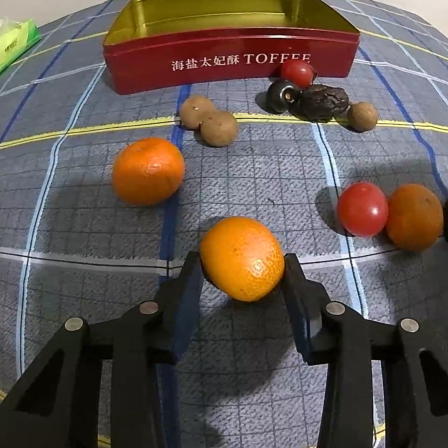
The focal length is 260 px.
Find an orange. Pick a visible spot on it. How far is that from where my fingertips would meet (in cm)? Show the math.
Where the fingertips would meet: at (240, 259), depth ≈ 13.1 cm
Orange: at (240, 253), depth ≈ 10.5 cm
Ahead = object depth − fingertip depth = 10.5 − 13.1 = -2.6 cm
Right of the fingertips ≈ 0.0 cm
Down from the fingertips ≈ -0.9 cm
Total distance = √(ahead² + right² + down²) = √((-2.6)² + 0.0² + (-0.9)²) = 2.8 cm
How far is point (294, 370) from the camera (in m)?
0.104
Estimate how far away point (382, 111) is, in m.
0.205
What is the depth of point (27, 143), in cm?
17.3
